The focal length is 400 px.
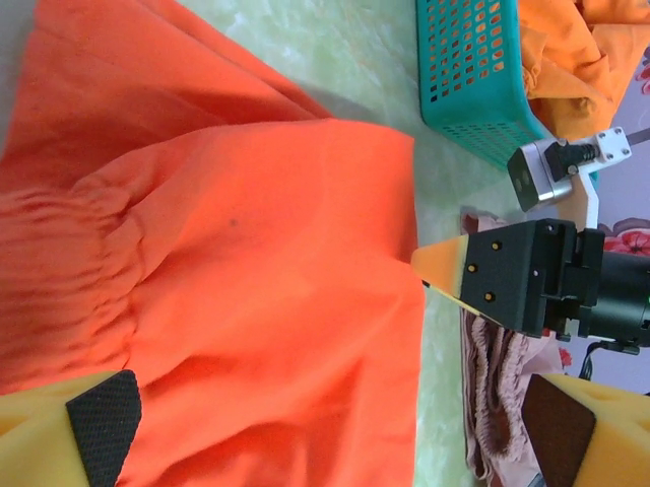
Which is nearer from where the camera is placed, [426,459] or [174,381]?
[174,381]

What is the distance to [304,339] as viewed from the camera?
0.212m

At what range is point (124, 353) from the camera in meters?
0.141

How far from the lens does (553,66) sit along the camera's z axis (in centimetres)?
39.2

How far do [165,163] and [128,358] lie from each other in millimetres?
76

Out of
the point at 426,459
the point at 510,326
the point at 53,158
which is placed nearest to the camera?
the point at 53,158

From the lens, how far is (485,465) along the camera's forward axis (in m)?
0.410

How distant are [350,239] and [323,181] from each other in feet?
0.131

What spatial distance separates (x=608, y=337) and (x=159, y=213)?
25.9cm

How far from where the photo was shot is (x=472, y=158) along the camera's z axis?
49.5cm

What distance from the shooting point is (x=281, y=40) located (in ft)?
0.874

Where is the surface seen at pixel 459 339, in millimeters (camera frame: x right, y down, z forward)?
(144, 103, 427)

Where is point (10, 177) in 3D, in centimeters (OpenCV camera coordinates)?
(-11.7, -2.5, 14.7)

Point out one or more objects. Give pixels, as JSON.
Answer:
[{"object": "teal mesh basket", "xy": [462, 71]}]

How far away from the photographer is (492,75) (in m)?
0.330

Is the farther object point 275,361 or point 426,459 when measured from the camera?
point 426,459

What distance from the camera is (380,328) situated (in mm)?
251

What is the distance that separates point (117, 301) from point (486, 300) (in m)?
0.179
